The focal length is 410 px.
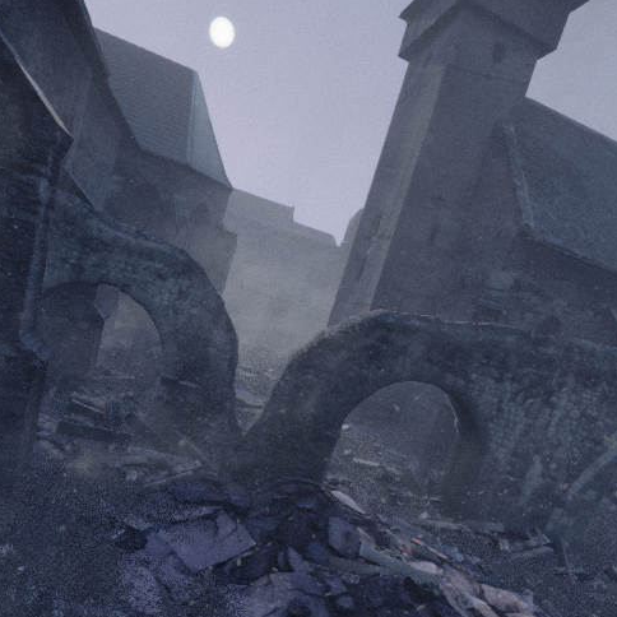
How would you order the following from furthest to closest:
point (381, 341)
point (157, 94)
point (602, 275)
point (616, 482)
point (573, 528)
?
point (157, 94) → point (616, 482) → point (602, 275) → point (573, 528) → point (381, 341)

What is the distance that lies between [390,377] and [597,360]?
4.39 metres

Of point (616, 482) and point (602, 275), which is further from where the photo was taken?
point (616, 482)

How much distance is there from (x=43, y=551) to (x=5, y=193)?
13.5 ft

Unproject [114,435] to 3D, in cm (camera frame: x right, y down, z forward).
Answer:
(-358, 234, 707)

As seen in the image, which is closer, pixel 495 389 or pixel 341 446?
pixel 495 389

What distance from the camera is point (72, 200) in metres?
7.48

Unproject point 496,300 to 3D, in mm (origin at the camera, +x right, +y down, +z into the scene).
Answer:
(5036, -159, 11537)

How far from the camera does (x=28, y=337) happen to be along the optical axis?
503 centimetres

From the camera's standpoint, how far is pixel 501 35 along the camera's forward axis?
14358mm

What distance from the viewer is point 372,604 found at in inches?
183

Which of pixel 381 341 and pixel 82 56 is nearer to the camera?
pixel 381 341

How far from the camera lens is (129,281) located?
7.56m

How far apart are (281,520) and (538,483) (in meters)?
5.80

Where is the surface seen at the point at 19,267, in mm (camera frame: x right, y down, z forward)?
(-3458, -483, 4670)

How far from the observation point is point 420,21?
16.1 m

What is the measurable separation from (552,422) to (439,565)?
374 cm

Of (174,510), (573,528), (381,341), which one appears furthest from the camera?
(573,528)

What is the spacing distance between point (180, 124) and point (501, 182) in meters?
13.1

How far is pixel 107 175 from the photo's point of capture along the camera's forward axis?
45.5 feet

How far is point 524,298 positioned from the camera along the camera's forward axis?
12.8 m

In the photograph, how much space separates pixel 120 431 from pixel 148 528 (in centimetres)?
264

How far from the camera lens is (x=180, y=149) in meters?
17.4
